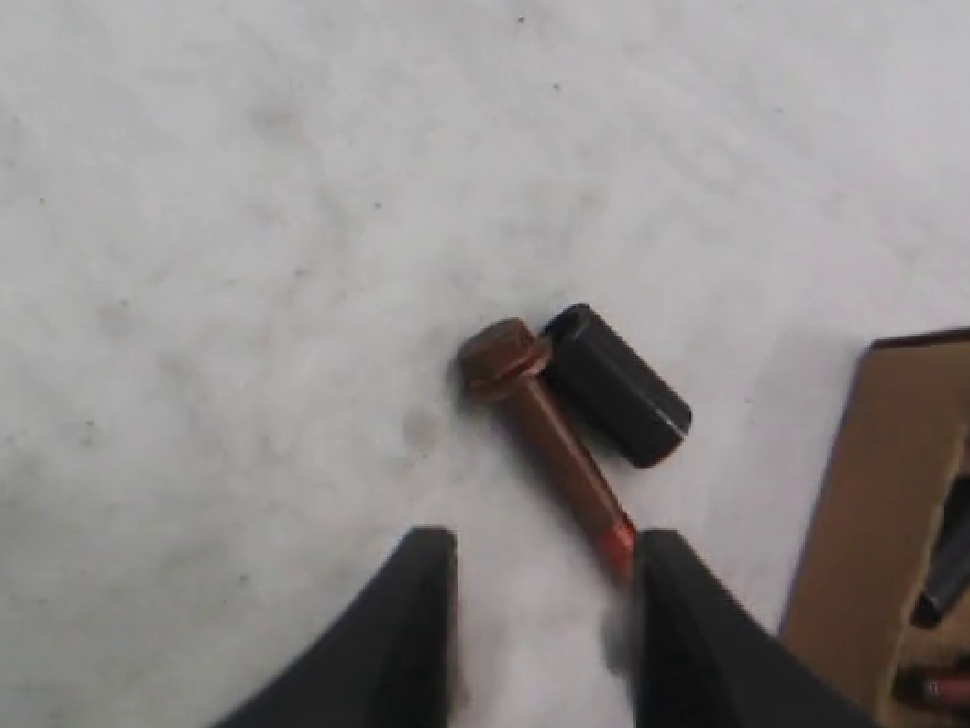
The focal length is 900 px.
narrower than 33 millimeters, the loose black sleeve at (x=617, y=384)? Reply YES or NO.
YES

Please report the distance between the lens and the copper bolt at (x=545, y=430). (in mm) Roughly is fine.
~178 millimeters

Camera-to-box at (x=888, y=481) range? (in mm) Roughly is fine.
~205 millimeters

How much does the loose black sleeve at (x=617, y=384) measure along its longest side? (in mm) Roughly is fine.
~37 millimeters

